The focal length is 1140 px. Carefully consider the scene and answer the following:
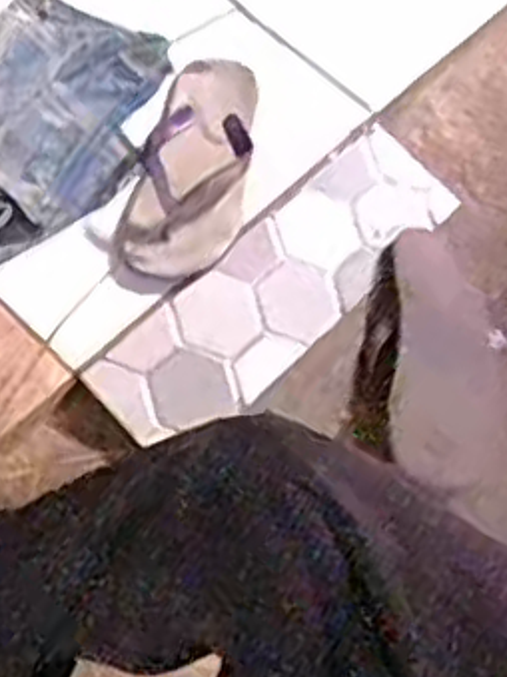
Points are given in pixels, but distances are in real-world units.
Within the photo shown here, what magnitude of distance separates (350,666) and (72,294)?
1.736 feet

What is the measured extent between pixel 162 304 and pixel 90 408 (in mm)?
113

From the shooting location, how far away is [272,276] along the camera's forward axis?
101.7 cm

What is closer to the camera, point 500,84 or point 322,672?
point 322,672

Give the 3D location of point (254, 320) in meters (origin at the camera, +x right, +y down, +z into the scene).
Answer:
(0.000, -0.016, 0.999)

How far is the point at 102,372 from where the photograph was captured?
961mm

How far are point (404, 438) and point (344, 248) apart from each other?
17.9 cm

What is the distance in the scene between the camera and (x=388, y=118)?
1.10m

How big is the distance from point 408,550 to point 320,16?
1.21 m

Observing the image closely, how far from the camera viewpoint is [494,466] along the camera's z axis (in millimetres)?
1013

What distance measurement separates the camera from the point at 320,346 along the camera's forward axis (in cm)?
100.8

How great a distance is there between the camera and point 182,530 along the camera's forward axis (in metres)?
0.60

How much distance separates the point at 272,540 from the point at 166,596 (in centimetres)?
8.8

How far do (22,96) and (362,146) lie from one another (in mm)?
321

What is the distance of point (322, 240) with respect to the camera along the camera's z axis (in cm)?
104.2

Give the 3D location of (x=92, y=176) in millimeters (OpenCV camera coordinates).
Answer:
(-148, -149, 1034)

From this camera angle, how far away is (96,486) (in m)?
0.66

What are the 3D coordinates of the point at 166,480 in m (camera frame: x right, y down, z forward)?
(-0.047, 0.075, 0.609)

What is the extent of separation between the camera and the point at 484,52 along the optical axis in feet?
3.87
